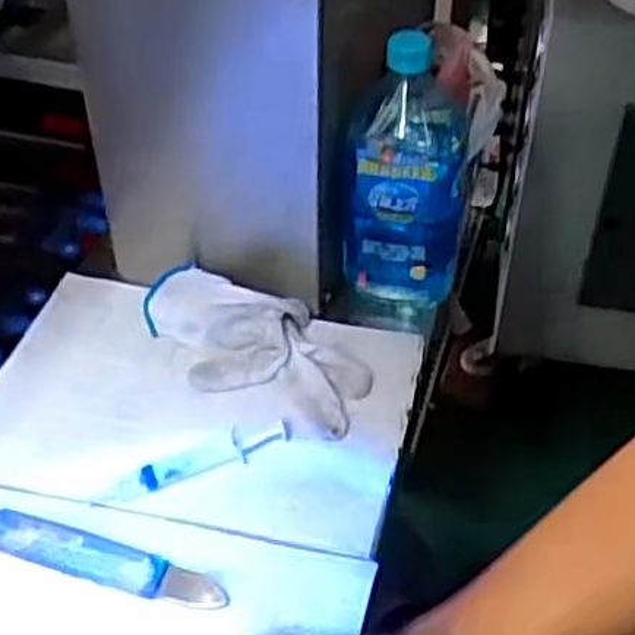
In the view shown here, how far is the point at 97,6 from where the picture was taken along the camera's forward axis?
0.579m

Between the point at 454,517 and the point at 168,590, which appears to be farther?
the point at 454,517

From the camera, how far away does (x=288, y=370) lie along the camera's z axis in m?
0.670

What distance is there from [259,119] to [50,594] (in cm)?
32.3

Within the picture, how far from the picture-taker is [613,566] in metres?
0.442

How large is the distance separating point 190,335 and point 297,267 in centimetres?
9.5

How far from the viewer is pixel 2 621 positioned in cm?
56.4

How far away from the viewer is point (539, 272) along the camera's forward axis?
140.8 centimetres

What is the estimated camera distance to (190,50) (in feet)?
1.874

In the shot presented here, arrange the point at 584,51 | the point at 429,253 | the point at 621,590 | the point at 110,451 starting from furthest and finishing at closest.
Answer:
the point at 584,51 → the point at 429,253 → the point at 110,451 → the point at 621,590

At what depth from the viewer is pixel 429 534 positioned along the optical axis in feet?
4.812

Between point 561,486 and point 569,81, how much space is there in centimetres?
67.2

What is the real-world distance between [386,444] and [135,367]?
0.644 ft

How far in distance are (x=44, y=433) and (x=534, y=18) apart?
127.2 cm

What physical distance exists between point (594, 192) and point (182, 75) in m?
0.861

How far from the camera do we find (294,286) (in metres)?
0.721

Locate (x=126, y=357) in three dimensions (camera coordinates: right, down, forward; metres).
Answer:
(-0.141, 0.030, 0.695)

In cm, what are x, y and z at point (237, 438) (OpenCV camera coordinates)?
(-5.3, 8.1, 62.2)

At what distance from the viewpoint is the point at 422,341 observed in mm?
715

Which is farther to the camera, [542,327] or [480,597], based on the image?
[542,327]

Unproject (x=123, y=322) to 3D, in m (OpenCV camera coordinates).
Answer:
(-0.148, 0.004, 0.716)

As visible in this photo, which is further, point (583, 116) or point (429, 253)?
point (583, 116)

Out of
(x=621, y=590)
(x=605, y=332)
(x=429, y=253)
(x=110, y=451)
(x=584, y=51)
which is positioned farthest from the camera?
(x=605, y=332)
